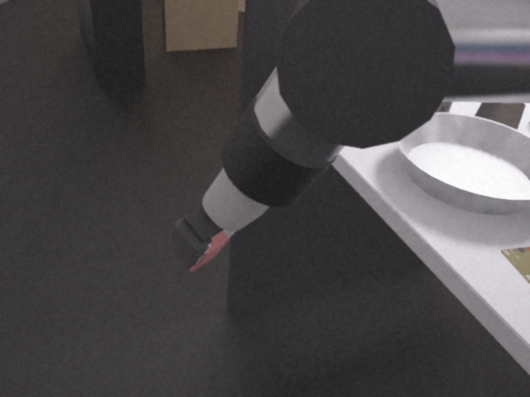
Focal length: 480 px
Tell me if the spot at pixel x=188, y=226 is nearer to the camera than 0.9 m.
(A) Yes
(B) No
(A) Yes
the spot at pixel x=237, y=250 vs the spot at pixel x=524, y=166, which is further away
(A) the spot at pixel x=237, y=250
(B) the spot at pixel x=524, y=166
(A) the spot at pixel x=237, y=250
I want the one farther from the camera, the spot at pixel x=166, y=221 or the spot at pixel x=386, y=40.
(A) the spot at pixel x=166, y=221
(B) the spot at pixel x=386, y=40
(A) the spot at pixel x=166, y=221
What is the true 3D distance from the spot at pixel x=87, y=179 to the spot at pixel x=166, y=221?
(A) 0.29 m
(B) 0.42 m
(B) 0.42 m
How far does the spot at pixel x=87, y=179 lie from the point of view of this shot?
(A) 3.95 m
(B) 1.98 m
(B) 1.98 m
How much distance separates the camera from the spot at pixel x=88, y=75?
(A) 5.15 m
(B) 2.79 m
(B) 2.79 m
